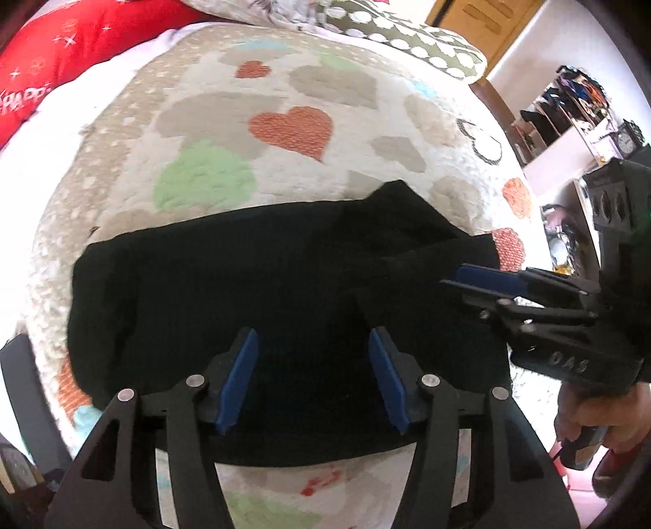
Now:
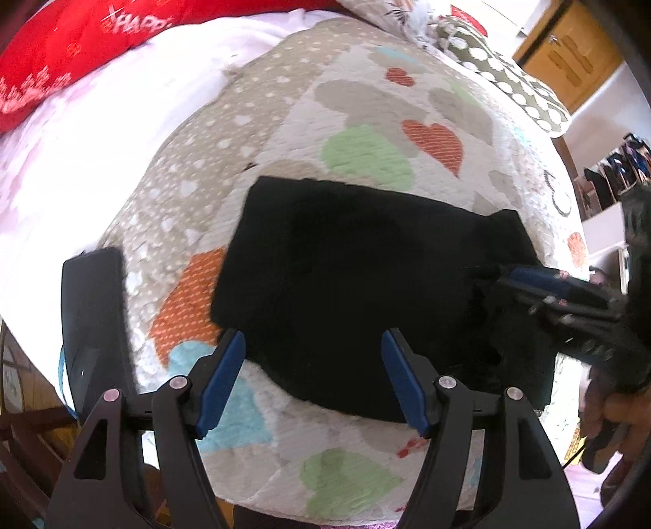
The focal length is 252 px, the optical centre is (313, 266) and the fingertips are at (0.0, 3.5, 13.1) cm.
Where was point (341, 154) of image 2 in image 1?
[171, 186]
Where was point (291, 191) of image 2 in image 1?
[106, 254]
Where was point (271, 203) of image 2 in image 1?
[93, 272]
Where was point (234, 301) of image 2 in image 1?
[85, 371]
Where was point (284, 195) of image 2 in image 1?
[100, 260]
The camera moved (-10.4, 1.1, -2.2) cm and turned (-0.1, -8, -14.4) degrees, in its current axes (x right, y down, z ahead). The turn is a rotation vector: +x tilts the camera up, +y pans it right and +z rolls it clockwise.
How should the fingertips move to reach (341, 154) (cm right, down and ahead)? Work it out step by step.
Match in image 1: (171, 186)
Lens distortion: too large to triangulate
Depth by eye ≈ 22.6 cm
Right of the camera ≈ 2.7 cm
Down from the camera ≈ -10.9 cm
Offset = (right, down, depth) − fingertips = (2.7, -10.9, 22.6) − (0.0, 3.5, 13.1) = (2.7, -14.4, 9.5) cm
If I closed now, would that point be between the fingertips? no
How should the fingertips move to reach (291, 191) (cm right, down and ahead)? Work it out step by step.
Match in image 1: (106, 254)
Lens distortion: too large to triangulate
Depth by eye ≈ 17.0 cm
Right of the camera = (x − centre x) × depth ÷ focal length = (291 − 313) × 17.0 ÷ 252 = -1.5 cm
Down from the camera = (y − centre y) × depth ÷ focal length = (191 − 266) × 17.0 ÷ 252 = -5.1 cm
Offset = (right, down, depth) − fingertips = (-1.5, -5.1, 17.0) − (0.0, 3.5, 13.1) = (-1.5, -8.6, 3.9) cm
If I closed now, would that point be between the fingertips? no
